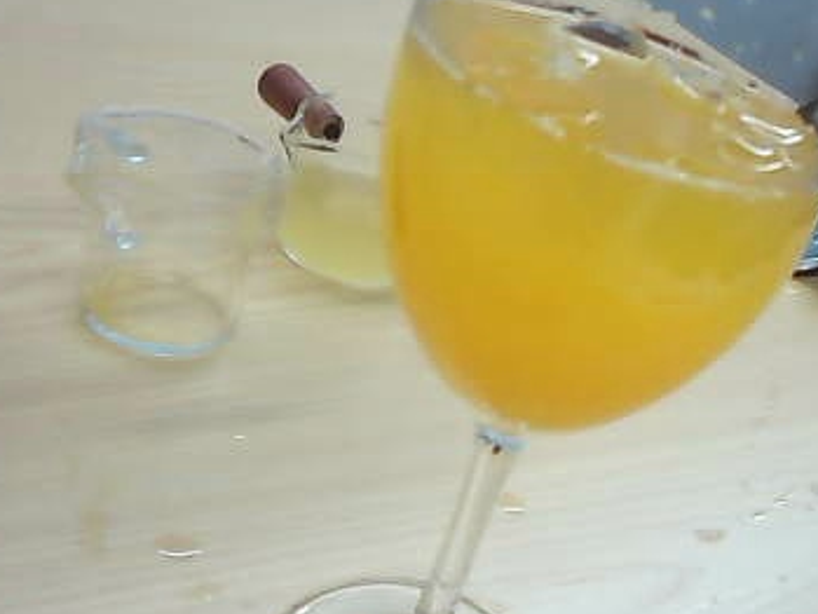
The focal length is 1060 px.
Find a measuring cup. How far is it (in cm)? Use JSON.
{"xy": [183, 193], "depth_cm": 42.1}
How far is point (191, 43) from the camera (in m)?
0.562
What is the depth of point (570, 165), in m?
0.157
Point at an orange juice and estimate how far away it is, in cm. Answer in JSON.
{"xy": [605, 205], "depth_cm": 15.9}
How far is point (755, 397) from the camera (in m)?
0.451
